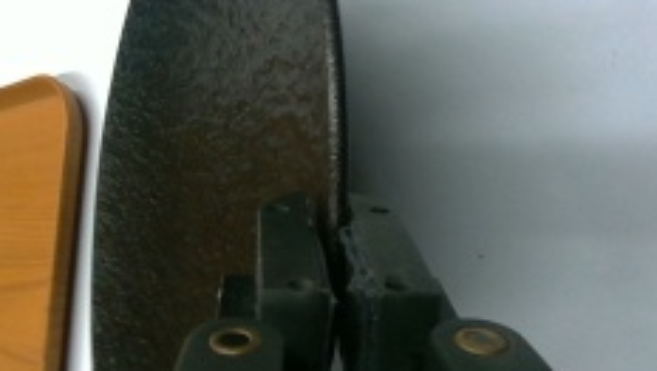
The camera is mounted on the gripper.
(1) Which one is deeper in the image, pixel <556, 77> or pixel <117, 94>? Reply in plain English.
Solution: It's pixel <117, 94>.
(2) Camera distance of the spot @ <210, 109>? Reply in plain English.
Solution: Maybe 7.1 inches.
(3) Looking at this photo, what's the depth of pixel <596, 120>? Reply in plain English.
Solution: 6.3 inches.
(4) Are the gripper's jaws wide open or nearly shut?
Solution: Nearly shut
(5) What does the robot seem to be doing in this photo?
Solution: It seems to be gripping the edge of a dark, textured object.
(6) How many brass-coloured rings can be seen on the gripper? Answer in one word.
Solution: Two
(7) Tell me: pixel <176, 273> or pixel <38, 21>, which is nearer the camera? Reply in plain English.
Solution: Should be pixel <176, 273>.
